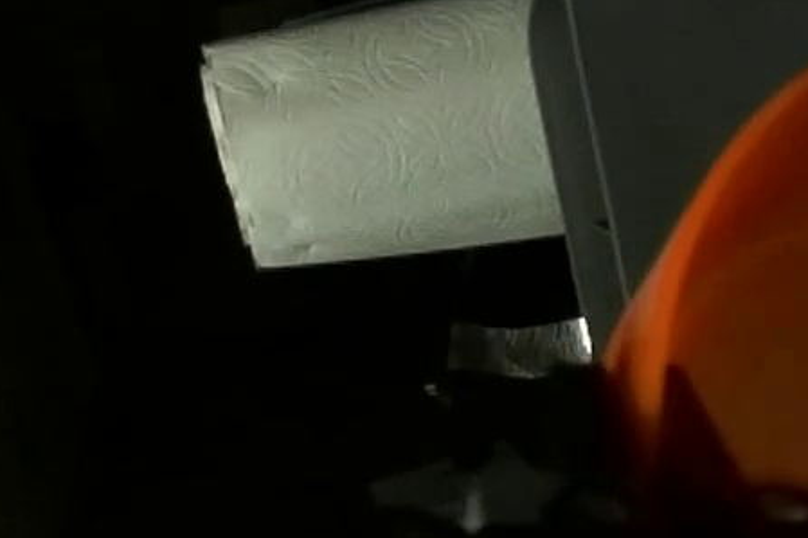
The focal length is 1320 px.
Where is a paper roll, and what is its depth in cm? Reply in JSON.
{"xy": [373, 103], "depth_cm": 67.6}
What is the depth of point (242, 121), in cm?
68.1
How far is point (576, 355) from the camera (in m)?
0.97
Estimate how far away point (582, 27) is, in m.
0.46
